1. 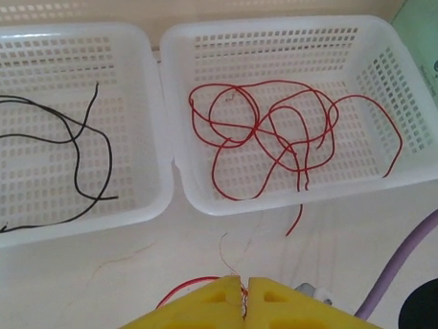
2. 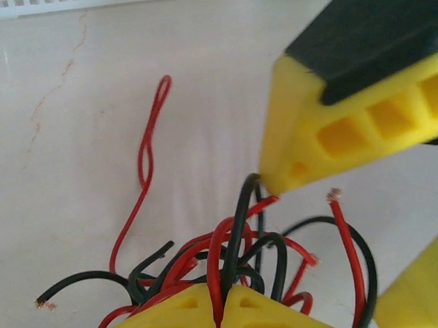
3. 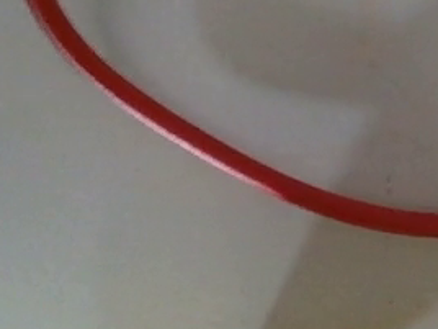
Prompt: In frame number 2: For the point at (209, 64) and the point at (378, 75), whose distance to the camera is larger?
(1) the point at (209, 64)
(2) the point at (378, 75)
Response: 1

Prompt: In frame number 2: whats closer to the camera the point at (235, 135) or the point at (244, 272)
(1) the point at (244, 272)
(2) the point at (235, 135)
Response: 1

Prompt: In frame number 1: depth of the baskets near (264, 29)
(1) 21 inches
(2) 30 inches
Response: 1

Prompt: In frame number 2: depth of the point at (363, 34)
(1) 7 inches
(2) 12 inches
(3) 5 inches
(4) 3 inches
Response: 4

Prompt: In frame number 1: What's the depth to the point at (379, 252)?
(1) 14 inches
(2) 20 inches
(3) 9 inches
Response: 2

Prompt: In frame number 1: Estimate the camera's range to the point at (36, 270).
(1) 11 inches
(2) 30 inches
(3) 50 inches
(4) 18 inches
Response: 4

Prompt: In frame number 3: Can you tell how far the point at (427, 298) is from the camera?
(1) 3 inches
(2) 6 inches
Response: 1

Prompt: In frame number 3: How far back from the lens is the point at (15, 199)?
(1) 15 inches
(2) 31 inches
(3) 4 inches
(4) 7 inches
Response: 3

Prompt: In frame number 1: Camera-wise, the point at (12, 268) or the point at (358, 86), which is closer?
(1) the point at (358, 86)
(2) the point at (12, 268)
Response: 2

